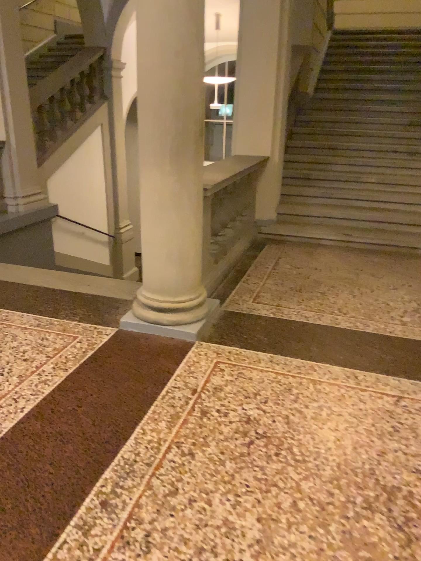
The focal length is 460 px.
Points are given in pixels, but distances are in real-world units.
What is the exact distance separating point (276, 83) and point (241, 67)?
0.38m

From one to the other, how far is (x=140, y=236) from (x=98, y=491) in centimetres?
149

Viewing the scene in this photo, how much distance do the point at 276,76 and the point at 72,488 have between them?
421 centimetres

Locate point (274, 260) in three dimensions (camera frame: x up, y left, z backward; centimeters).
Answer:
(13, -61, -438)

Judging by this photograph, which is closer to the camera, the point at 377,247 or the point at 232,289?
the point at 232,289

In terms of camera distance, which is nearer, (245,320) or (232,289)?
(245,320)

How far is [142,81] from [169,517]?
6.89 ft

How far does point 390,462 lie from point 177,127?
196 cm

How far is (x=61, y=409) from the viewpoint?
2.20 metres

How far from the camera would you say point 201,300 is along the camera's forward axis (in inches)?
117

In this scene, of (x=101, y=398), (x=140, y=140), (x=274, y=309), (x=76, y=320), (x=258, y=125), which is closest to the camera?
(x=101, y=398)

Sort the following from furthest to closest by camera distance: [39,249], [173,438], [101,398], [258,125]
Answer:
[258,125] → [39,249] → [101,398] → [173,438]

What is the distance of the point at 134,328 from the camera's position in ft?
9.75

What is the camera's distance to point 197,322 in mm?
2928

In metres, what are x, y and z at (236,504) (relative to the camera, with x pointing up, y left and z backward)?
(-0.85, -0.10, -1.71)

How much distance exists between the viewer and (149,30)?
242 cm

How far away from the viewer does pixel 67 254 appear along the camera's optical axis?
3.79 m

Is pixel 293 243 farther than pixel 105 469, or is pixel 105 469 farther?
pixel 293 243

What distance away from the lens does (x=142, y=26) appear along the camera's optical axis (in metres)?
2.43

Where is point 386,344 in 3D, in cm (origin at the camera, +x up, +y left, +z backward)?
(-43, -110, -289)

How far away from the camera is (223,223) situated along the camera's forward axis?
12.9ft

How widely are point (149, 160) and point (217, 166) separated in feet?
3.73

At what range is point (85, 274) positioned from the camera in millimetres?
3834
